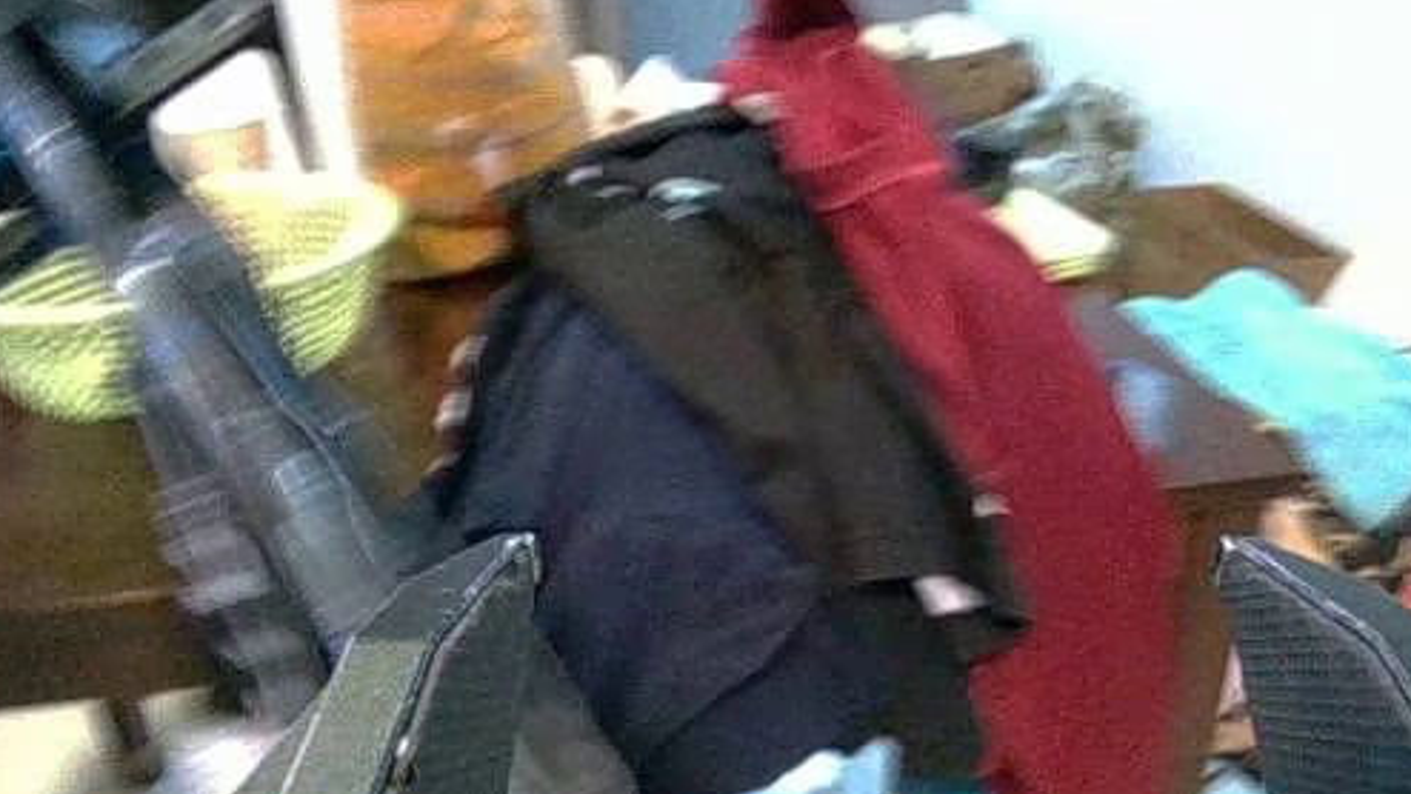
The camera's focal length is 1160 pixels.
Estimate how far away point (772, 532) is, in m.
0.513
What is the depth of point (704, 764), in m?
0.526
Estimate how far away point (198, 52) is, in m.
0.326
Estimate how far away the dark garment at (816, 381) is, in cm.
60.4
